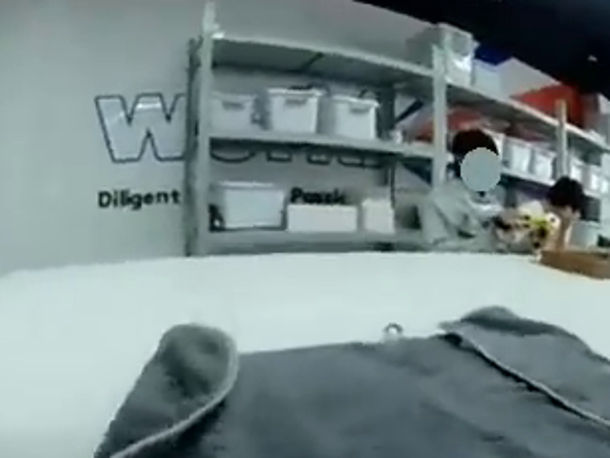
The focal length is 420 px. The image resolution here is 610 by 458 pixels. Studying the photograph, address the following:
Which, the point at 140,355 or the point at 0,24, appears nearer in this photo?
the point at 140,355

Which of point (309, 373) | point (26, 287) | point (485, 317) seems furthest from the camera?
point (26, 287)

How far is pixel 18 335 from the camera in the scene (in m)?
0.422

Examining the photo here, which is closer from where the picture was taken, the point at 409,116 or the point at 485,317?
the point at 485,317

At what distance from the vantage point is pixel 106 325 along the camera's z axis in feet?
1.561

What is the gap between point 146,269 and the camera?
2.944 feet

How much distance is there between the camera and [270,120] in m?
2.271

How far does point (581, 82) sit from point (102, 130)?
483.6 centimetres

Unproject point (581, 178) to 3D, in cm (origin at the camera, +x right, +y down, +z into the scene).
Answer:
(260.4, -62.9, 338.1)

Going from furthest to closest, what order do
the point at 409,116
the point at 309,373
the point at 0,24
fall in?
the point at 409,116 → the point at 0,24 → the point at 309,373

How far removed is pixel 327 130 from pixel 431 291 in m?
1.818

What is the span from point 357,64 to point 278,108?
721mm

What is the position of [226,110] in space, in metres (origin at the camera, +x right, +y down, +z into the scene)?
(-0.422, -0.681, 2.293)

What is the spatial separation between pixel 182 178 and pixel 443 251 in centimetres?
172.1

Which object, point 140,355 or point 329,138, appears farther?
point 329,138

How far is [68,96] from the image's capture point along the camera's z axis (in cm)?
230.6

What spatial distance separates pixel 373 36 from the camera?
3.089m

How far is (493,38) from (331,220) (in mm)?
2581

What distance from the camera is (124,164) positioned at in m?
2.508

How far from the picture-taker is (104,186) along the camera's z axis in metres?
2.459

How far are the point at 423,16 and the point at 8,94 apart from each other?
3.186 metres

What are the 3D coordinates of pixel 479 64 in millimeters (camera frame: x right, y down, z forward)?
(1335, -1318, 2890)

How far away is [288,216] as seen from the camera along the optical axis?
2.536 meters
